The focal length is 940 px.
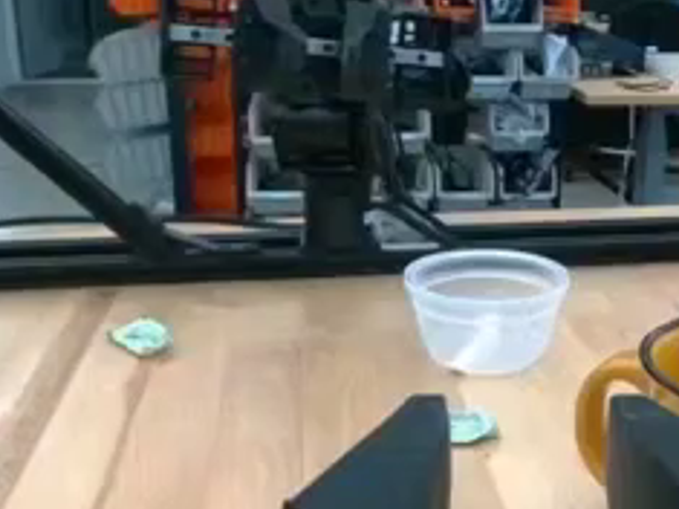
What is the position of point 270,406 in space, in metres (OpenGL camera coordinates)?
(-0.038, -0.087, -0.538)

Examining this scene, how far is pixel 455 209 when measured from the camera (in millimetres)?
2337

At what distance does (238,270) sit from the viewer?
74.9 cm

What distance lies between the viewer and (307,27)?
0.582 m

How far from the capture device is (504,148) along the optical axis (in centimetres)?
236.1

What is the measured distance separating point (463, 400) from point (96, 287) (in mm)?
336

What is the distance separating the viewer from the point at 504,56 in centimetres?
227.1

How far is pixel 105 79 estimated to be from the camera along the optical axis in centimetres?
275.0

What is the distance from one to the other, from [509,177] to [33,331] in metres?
1.901

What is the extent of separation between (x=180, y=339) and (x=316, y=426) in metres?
0.161

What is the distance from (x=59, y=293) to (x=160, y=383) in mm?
201

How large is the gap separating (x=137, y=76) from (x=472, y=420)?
2387 mm

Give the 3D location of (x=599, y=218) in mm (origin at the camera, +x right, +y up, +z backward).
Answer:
(244, 33, -850)

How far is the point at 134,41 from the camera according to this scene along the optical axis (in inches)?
106.44

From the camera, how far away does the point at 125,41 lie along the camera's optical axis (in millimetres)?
2707

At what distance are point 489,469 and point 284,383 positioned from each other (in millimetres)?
154

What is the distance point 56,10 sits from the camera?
530.1 centimetres

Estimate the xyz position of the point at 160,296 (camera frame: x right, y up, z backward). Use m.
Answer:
(-0.133, -0.032, -0.723)

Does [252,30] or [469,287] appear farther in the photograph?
[469,287]
